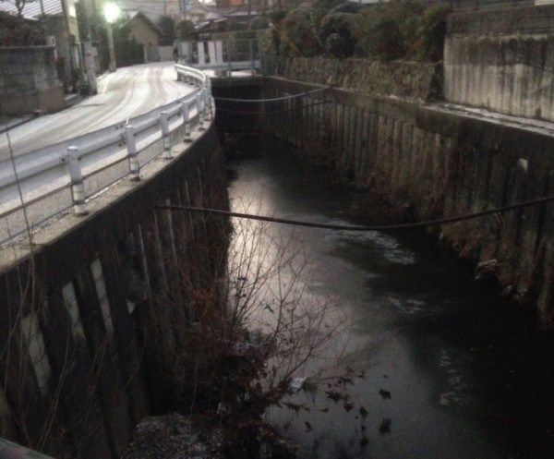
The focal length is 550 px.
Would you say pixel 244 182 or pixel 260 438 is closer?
pixel 260 438

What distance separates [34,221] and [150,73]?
37.2m

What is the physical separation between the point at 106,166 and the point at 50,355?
290 centimetres

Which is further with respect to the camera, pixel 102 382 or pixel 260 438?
pixel 260 438

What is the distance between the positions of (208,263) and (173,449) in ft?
11.6

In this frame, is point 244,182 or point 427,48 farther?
point 244,182

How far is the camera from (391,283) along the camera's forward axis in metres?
12.3

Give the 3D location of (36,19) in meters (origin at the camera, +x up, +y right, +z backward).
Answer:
(9.79, -11.24, -25.69)

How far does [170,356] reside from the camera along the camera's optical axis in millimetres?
7406

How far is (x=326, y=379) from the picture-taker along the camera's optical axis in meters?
8.29

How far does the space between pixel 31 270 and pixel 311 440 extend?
485cm

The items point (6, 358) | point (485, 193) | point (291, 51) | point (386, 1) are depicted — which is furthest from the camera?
point (291, 51)

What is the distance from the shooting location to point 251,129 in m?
33.5

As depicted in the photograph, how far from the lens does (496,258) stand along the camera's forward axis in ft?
38.5

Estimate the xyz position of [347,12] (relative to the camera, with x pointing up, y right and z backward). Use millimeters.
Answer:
(9819, 3196, -24875)

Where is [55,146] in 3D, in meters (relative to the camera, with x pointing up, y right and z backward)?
(0.89, -2.37, -5.90)

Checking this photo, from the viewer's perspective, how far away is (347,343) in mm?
9805

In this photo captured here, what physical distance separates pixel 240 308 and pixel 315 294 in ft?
13.4

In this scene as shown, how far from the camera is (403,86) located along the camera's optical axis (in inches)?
691

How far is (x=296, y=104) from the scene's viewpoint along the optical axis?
89.5ft

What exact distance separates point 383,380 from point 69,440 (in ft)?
17.7

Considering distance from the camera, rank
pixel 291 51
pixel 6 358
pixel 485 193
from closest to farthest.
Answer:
pixel 6 358
pixel 485 193
pixel 291 51

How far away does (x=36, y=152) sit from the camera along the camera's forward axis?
559cm
